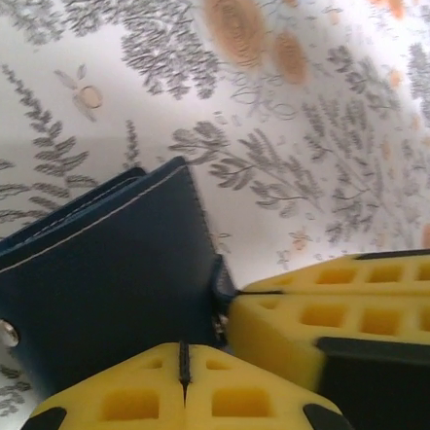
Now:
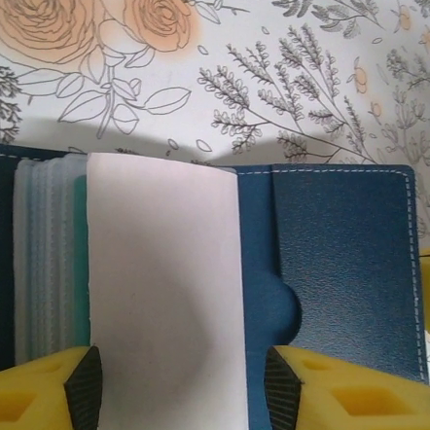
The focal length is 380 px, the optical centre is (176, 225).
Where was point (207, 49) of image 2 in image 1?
[309, 90]
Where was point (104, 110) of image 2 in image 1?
[254, 102]
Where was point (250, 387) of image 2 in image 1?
hidden
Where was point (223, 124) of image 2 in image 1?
[309, 140]
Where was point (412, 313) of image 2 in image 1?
moved
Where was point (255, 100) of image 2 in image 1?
[328, 134]
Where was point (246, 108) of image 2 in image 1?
[323, 136]
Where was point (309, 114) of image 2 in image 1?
[355, 157]
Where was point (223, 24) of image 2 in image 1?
[319, 80]
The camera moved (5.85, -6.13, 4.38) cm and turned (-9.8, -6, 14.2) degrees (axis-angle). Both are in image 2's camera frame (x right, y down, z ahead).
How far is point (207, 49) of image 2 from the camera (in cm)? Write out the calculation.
In image 1: (309, 90)
Lens distortion: small
Without the rotation = (309, 90) rotated by (9.8, 6, -14.2) degrees = (318, -35)
Disparity in x = 318 - 207 = 111 px
Pixels from centre = 318 - 176 = 142 px
Depth = (focal length * move right - pixels from centre * move ahead) / disparity = (380 * 5.85 - 142 * 4.38) / 111 = (2223 - 621.96) / 111 = 1601.04 / 111 = 14.4 cm
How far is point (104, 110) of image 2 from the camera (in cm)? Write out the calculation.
In image 1: (254, 102)
Lens distortion: small
Without the rotation = (254, 102) rotated by (9.8, 6, -14.2) degrees = (259, -1)
Disparity in x = 259 - 104 = 155 px
Pixels from centre = 259 - 176 = 83 px
Depth = (focal length * move right - pixels from centre * move ahead) / disparity = (380 * 5.85 - 83 * 4.38) / 155 = (2223 - 363.54) / 155 = 1859.46 / 155 = 12.0 cm
